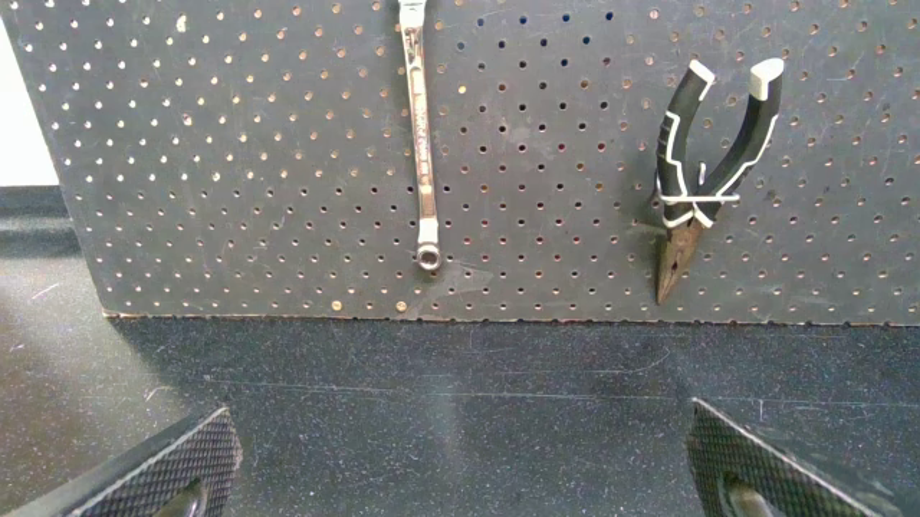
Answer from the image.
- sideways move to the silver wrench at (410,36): Left by 39 mm.
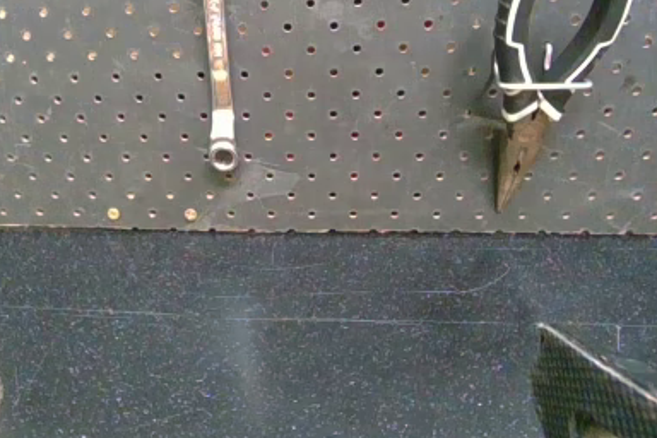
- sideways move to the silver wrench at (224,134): Left by 30 mm.
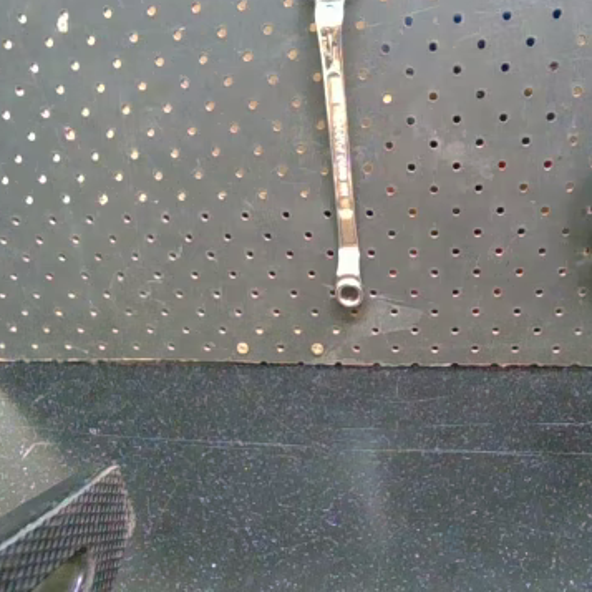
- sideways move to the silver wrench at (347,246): Left by 33 mm.
